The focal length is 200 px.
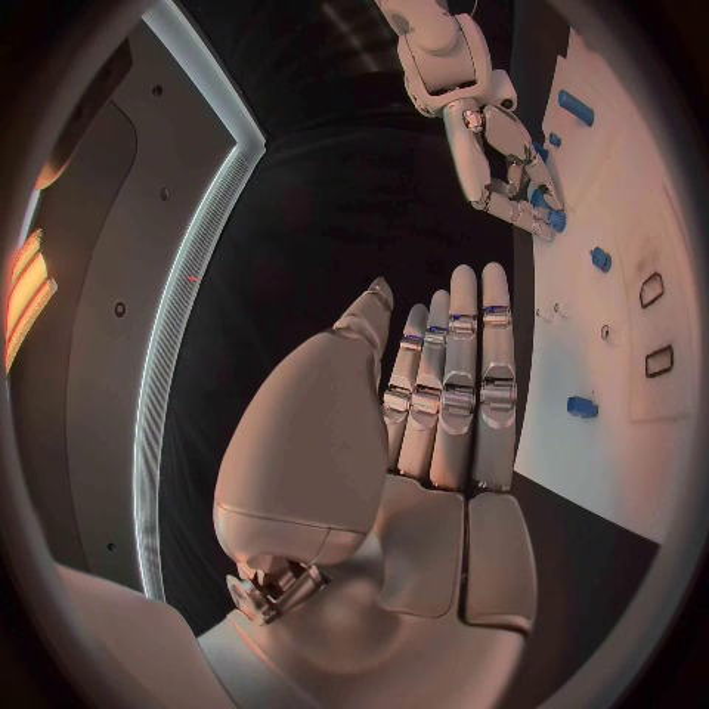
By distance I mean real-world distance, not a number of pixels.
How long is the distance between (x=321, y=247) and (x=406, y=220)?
0.373 metres

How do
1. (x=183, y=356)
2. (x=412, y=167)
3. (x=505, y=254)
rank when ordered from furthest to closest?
(x=183, y=356), (x=412, y=167), (x=505, y=254)

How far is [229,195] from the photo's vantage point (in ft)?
4.061

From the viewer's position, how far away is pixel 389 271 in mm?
696

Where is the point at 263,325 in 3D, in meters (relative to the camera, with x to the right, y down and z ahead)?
(-0.421, -0.105, 0.829)

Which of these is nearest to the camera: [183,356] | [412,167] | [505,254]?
[505,254]

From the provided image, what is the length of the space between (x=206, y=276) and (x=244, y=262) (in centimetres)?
44.1

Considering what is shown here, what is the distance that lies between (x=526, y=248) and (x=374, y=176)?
0.813m

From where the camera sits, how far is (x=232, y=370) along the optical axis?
0.834 metres

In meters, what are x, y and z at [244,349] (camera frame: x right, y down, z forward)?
(-0.525, -0.022, 0.837)

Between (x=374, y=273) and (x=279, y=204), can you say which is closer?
(x=374, y=273)

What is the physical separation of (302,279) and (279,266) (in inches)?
6.73

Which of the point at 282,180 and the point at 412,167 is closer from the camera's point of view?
the point at 412,167

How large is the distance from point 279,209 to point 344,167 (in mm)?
419

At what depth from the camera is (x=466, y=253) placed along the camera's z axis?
0.613 m

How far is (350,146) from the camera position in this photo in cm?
94.9

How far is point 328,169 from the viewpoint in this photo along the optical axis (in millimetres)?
957

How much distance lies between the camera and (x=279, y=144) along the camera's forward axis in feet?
4.298

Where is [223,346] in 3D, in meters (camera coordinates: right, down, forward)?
(-0.688, -0.036, 0.891)

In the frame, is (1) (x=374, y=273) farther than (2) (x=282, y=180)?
No

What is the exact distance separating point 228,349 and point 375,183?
955 millimetres

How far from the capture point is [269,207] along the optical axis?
3.464ft

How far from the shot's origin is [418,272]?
0.659 meters
